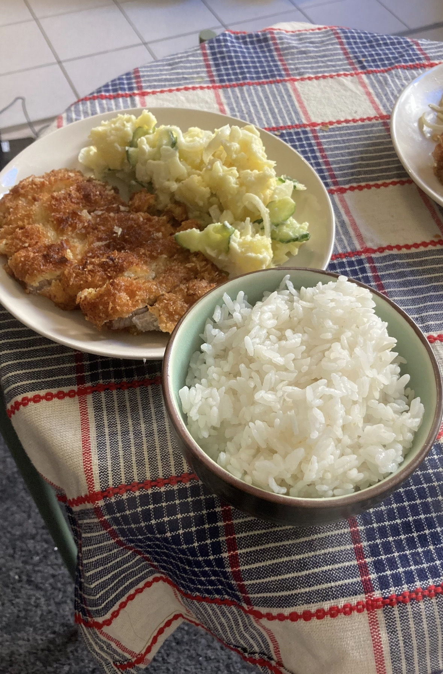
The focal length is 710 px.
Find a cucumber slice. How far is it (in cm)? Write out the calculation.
Position in the image: (206, 239)
Edges: (176, 241), (231, 235)
Span in pixels = sqrt((231 - 176)^2 + (241 - 235)^2) = 55 px
Real span: about 3.2 cm
Distance = focal length * real span / span in pixels = 710 * 3.2 / 55 = 41.3 cm
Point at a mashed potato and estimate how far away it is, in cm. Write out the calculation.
Position in the image: (206, 187)
Edges: (101, 124), (303, 241)
Span in pixels = sqrt((303 - 101)^2 + (241 - 124)^2) = 233 px
Real span: about 14.2 cm
Distance = focal length * real span / span in pixels = 710 * 14.2 / 233 = 43.3 cm
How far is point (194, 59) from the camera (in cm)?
57.6
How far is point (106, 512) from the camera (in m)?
0.349
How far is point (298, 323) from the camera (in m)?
0.339
